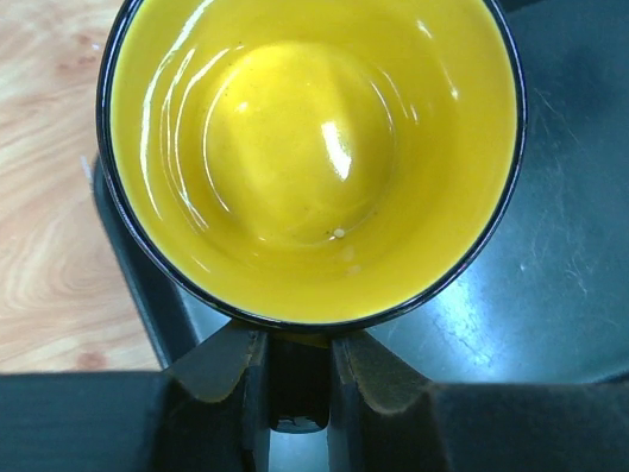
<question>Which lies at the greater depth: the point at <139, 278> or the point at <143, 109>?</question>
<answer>The point at <139, 278></answer>
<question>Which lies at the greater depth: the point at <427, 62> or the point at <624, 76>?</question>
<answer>The point at <624, 76></answer>
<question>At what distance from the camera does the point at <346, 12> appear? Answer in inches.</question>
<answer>Approximately 4.5 inches</answer>
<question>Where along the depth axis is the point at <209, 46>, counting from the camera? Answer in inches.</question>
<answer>Approximately 4.4 inches</answer>
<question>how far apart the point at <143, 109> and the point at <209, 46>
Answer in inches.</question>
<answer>Approximately 1.0 inches</answer>
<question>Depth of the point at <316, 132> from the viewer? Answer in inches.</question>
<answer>Approximately 5.0 inches</answer>
